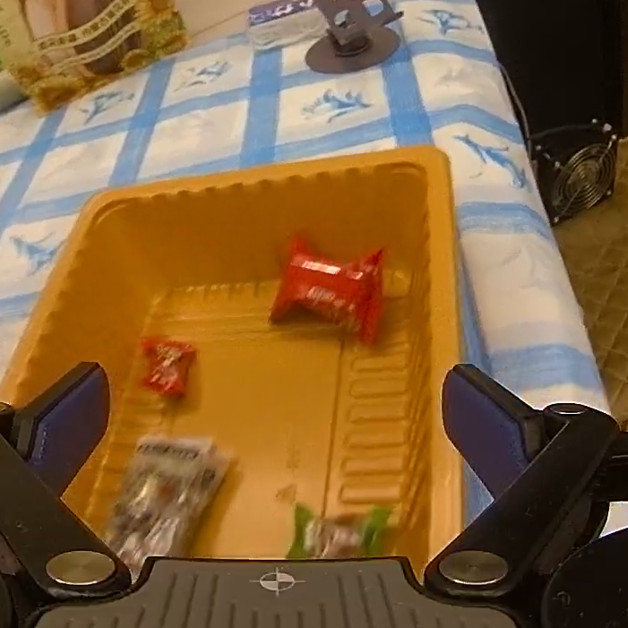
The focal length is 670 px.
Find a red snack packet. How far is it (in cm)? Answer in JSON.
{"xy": [345, 296], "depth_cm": 34.2}
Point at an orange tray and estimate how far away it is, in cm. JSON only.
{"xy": [324, 421], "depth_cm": 32.0}
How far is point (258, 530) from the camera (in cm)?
28.3
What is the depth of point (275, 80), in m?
0.599
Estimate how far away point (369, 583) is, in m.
0.056
